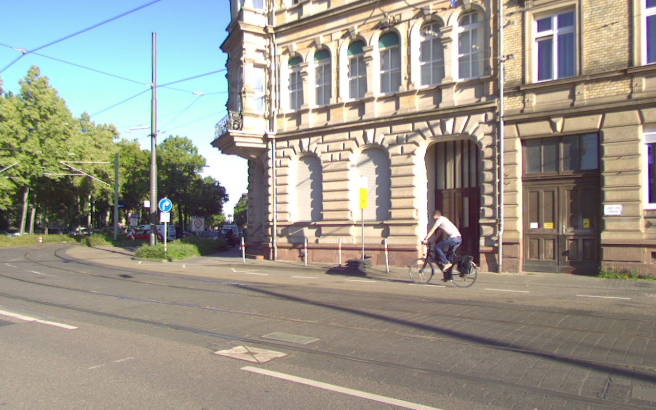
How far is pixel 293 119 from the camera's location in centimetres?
1954

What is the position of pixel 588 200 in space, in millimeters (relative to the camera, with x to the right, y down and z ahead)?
(7232, -118, 13814)

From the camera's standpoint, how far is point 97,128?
252ft

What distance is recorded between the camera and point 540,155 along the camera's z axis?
16336 millimetres

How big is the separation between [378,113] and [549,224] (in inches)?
255

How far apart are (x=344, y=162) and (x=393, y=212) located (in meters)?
2.63

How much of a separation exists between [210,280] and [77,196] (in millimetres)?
67968

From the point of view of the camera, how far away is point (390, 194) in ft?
55.3

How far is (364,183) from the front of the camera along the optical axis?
58.2ft

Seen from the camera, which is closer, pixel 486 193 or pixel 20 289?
pixel 20 289

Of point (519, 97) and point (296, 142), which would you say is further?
point (296, 142)

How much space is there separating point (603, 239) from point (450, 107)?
227 inches

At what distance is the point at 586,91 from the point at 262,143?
460 inches

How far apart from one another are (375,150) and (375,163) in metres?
0.42

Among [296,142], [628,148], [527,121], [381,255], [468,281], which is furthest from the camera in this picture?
[296,142]

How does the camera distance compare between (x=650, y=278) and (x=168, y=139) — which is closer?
(x=650, y=278)

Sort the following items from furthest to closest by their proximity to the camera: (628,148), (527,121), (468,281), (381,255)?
(381,255) → (527,121) → (628,148) → (468,281)

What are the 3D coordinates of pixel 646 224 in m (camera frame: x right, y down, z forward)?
(8.21, 0.51, 12.87)

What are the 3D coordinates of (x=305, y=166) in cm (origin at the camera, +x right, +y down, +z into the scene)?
(-91, -148, 1922)

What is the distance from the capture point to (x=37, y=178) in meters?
53.0

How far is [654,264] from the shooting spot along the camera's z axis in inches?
496

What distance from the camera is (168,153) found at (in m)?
72.9

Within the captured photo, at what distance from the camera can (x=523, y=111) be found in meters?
14.6
